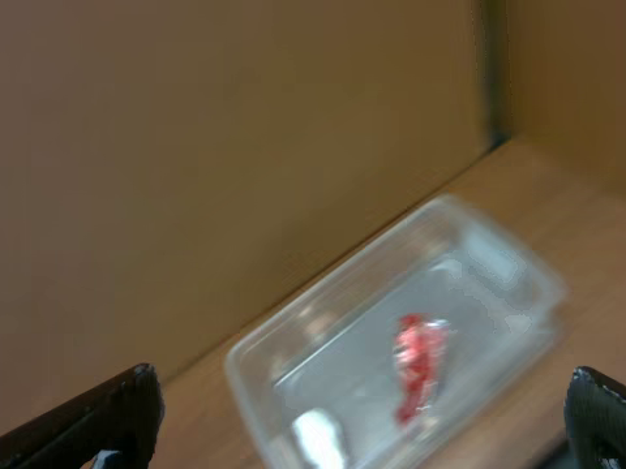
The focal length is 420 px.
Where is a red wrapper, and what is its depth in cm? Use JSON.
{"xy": [424, 332], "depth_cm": 49.3}
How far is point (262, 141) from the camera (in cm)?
45.3
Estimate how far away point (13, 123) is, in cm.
31.8
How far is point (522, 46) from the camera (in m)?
0.543
